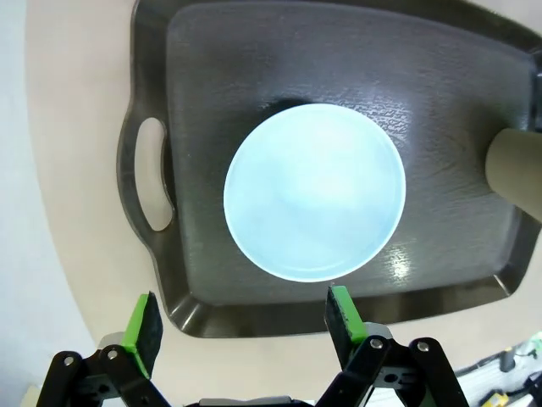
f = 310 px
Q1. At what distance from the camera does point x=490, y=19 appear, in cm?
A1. around 17.3 cm

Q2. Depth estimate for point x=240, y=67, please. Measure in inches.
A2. around 8.0 in

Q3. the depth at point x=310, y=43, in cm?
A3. around 19.7 cm

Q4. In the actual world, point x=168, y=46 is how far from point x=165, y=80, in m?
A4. around 0.027 m

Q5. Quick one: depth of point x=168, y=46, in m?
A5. around 0.196 m

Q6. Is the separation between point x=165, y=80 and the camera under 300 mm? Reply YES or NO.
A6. YES

